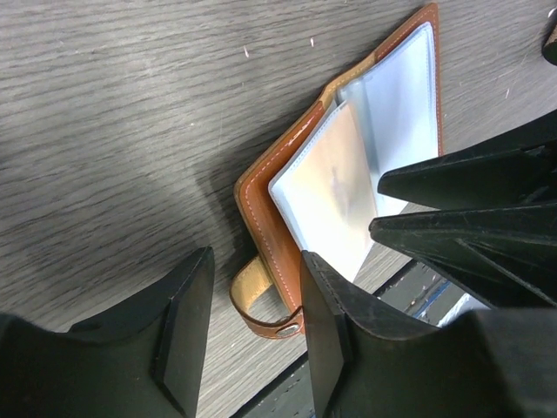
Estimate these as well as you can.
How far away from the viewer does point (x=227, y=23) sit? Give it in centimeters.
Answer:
12.5 centimeters
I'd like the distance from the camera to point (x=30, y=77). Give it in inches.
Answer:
3.6 inches
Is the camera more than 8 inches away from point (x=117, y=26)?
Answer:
no
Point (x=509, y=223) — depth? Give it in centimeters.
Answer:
14.5 centimeters
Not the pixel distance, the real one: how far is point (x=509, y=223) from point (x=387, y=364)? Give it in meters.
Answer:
0.120 meters
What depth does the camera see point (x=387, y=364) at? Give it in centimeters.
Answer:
5.1 centimeters
